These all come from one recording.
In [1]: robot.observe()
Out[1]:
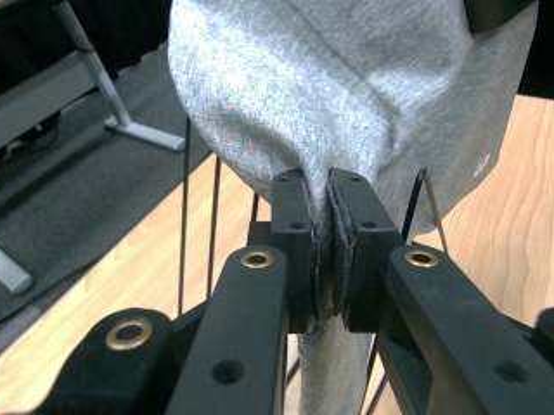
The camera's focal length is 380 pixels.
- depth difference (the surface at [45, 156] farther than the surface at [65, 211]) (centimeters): 29.3
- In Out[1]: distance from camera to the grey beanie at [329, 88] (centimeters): 14.7
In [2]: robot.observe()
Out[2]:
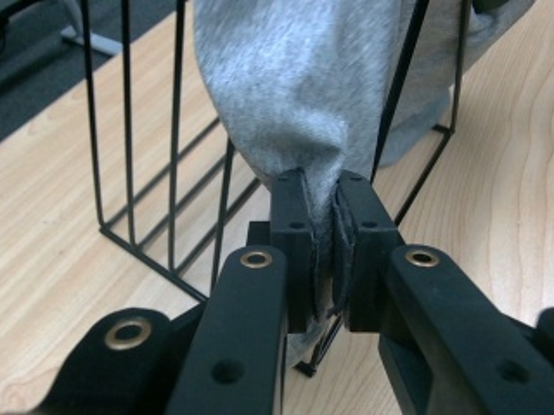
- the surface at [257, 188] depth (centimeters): 25.5
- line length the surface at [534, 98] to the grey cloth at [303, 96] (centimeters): 26.0
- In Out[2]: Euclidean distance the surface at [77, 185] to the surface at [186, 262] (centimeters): 11.2
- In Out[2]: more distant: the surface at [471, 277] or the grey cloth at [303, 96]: surface at [471, 277]
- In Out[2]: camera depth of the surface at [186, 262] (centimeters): 22.8
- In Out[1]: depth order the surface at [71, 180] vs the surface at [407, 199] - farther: surface at [71, 180]
